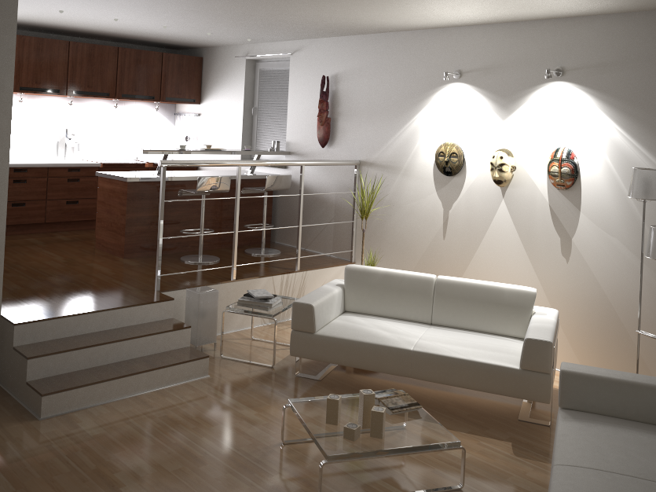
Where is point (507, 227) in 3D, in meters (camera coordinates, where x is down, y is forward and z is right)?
(-0.16, 5.92, 1.51)

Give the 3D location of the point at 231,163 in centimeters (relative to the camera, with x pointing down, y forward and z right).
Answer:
(-70, 593, -84)

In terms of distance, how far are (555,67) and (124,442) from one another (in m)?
4.11

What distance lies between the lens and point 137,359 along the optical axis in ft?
16.4

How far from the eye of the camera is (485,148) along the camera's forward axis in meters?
5.98

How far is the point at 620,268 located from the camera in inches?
208

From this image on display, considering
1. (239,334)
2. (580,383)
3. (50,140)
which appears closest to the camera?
(580,383)

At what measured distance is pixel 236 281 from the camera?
6186 mm

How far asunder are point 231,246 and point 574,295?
368cm

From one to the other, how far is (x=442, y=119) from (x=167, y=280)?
284 cm

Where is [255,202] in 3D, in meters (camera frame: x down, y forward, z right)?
(-0.49, 7.82, -0.82)

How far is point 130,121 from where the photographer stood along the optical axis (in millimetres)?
9037

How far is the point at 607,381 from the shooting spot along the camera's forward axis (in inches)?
153

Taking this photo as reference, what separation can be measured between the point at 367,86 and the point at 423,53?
774mm

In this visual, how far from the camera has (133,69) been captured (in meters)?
8.26

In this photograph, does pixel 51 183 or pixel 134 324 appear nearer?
pixel 134 324

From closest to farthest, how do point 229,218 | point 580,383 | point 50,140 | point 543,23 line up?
1. point 580,383
2. point 543,23
3. point 229,218
4. point 50,140

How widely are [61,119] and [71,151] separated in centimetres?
44

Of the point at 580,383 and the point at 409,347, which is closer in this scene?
the point at 580,383

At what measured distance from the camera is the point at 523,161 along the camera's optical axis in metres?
5.74

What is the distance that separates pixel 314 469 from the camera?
13.1 ft

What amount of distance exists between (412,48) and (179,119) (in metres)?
4.10

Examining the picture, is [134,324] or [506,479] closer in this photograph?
[506,479]
